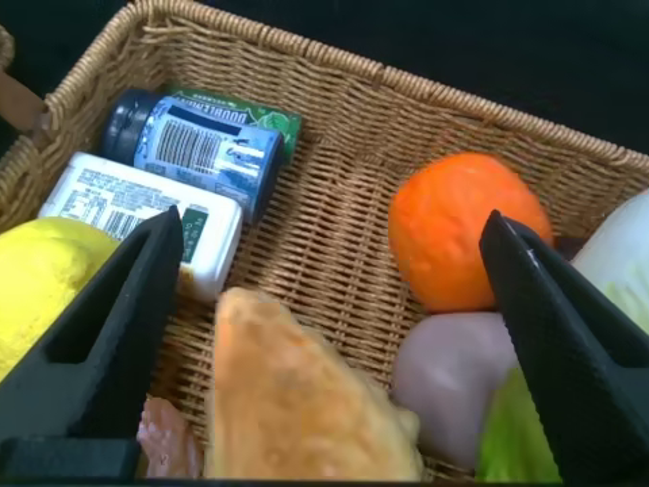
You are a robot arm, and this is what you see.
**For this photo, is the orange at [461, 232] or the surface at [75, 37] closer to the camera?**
the orange at [461, 232]

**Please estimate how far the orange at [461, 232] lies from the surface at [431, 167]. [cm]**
approx. 4.2 cm

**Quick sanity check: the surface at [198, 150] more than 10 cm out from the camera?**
yes

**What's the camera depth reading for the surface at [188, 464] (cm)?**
approx. 14.5 cm

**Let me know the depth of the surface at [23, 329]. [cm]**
approx. 12.7 cm

